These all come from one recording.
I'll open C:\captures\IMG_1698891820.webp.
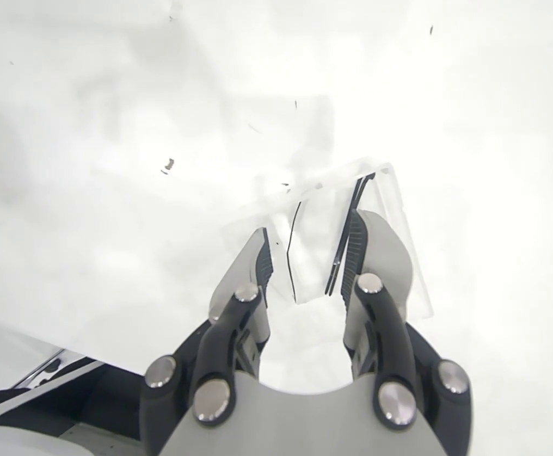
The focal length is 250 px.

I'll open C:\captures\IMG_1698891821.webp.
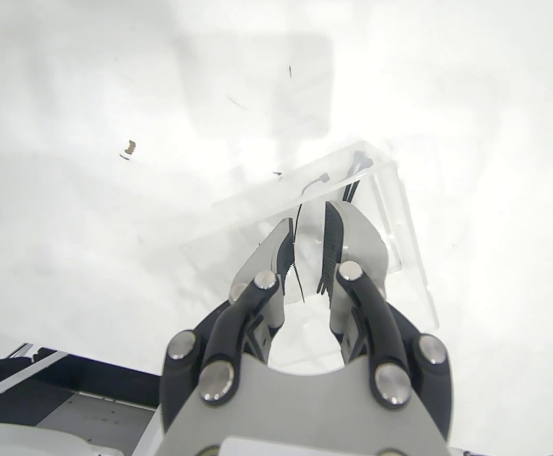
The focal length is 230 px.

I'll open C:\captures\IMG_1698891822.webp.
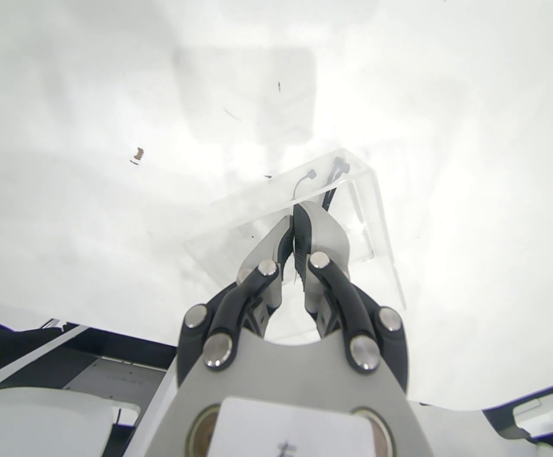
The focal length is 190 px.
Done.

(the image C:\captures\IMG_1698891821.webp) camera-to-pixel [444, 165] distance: 10.7 centimetres
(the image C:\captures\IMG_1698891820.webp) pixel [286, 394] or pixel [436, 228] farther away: pixel [436, 228]
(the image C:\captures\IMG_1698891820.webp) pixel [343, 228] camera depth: 16.0 centimetres
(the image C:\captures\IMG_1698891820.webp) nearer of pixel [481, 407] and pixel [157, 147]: pixel [157, 147]
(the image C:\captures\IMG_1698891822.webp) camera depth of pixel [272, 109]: 9.8 centimetres
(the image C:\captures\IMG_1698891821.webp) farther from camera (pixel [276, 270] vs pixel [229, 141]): pixel [229, 141]
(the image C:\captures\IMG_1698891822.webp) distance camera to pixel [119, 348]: 45.1 centimetres
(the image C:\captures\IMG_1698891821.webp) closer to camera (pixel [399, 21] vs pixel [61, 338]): pixel [399, 21]
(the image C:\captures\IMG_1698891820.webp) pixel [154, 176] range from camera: 17.1 centimetres
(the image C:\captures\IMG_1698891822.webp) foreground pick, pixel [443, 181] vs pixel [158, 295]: pixel [443, 181]
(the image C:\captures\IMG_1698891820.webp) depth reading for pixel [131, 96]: 15.5 centimetres
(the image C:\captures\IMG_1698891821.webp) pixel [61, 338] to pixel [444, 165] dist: 30.9 centimetres
